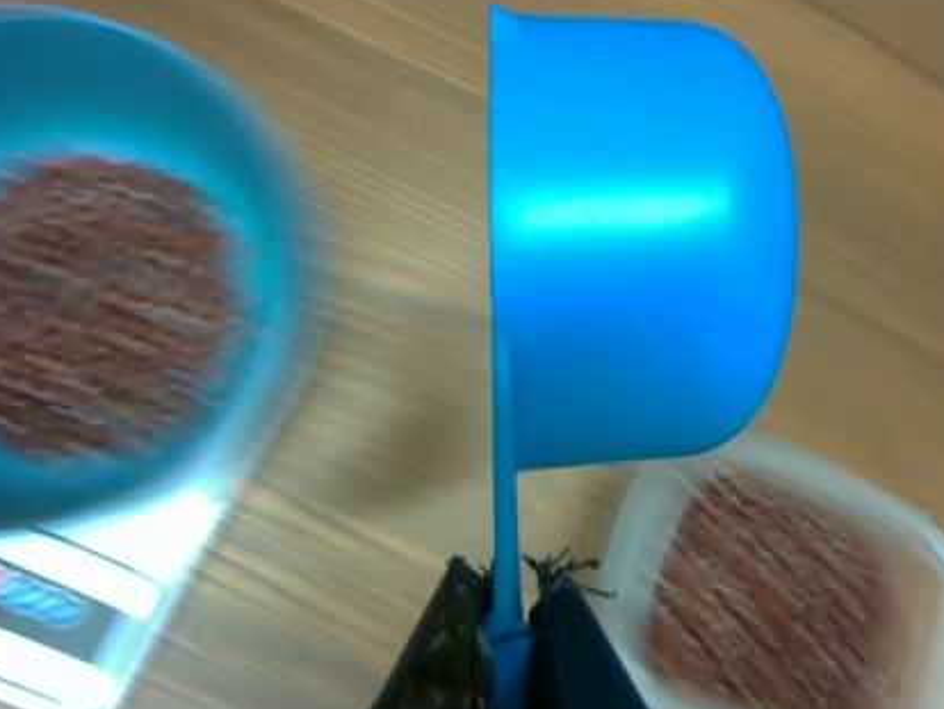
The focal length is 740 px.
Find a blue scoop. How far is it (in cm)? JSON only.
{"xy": [639, 229], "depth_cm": 9.7}
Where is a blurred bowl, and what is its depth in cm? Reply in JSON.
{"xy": [58, 90], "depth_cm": 26.3}
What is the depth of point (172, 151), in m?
0.284
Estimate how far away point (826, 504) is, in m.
0.326
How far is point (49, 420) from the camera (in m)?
0.265
